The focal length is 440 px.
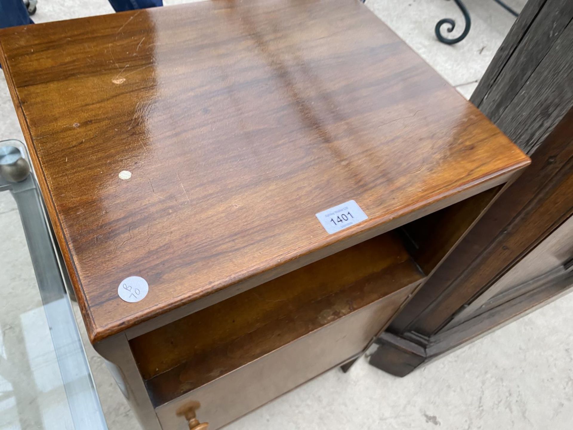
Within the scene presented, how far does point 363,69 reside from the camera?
50 centimetres

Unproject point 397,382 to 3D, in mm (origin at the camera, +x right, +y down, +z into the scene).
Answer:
(252, 378, 982)

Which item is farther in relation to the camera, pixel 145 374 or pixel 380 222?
pixel 145 374

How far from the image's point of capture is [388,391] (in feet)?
3.17

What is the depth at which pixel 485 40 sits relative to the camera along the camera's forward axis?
1628mm

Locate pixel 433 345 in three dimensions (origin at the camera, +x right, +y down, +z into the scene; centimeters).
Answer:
(30, 27, 90)

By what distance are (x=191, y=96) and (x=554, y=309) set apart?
111 cm

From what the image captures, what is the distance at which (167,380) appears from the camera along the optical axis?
1.59 feet

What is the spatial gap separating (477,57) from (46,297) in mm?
1535

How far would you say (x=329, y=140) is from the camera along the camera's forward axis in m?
0.43

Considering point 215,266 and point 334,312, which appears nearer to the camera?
point 215,266

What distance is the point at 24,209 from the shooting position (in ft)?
2.25

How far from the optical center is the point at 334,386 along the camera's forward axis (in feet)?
3.16

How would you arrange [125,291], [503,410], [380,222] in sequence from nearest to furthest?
[125,291], [380,222], [503,410]

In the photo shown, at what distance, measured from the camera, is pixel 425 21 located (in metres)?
1.67

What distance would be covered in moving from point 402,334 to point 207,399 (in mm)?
469

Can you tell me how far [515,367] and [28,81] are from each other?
111 cm

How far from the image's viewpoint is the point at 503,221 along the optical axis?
582 millimetres

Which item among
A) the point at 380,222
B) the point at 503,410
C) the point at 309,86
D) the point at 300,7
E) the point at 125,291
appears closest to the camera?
the point at 125,291

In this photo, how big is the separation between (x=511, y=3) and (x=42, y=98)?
2.00 m

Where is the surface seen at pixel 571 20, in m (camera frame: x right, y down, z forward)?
(0.28, -0.19, 0.43)

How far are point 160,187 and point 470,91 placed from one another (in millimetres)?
1320
